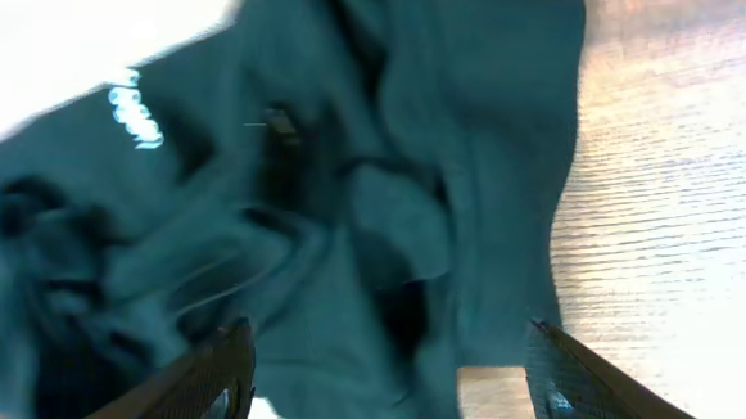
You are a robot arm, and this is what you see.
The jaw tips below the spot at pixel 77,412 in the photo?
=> No.
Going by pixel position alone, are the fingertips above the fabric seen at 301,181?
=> No.
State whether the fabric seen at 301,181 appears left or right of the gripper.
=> Left, no doubt.
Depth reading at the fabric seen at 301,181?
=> Its depth is about 21.0 cm.
